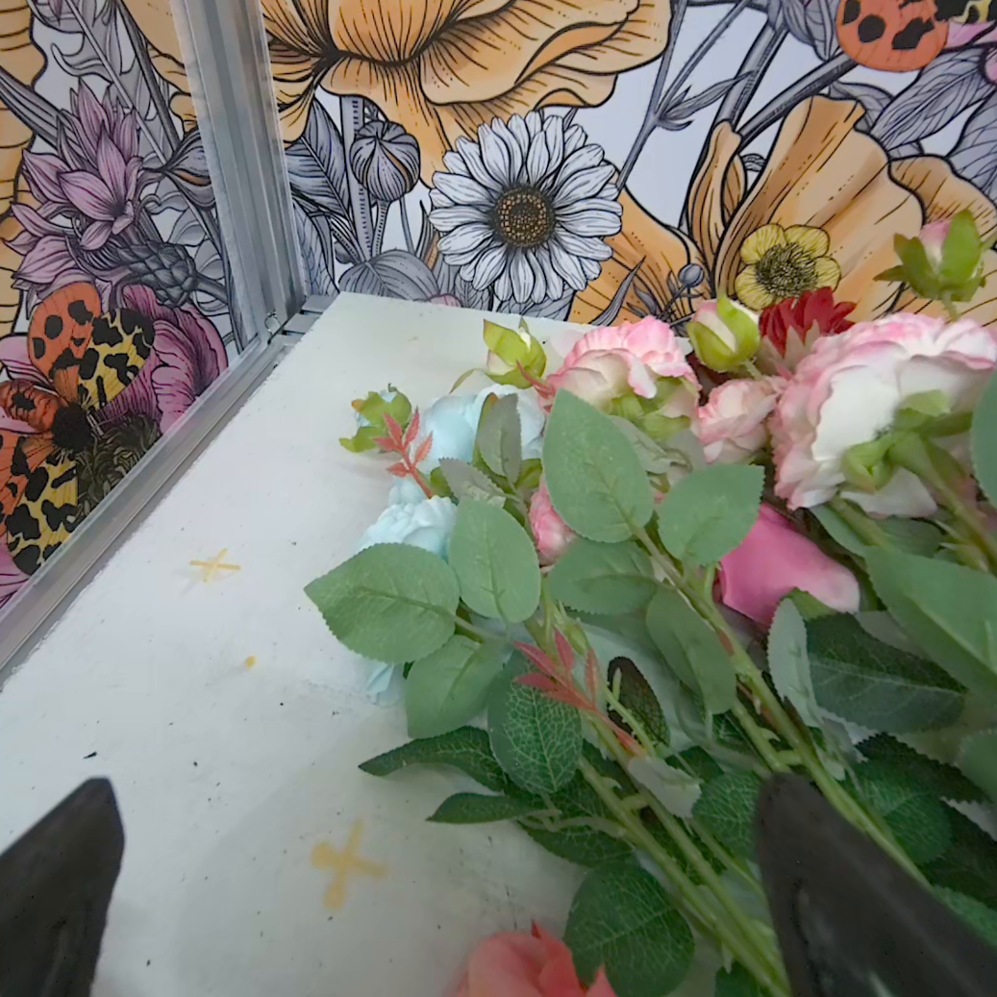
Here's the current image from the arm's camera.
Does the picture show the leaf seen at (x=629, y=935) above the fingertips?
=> No.
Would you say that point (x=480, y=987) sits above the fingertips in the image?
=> No.
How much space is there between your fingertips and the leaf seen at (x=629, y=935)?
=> Roughly 0.112 meters.
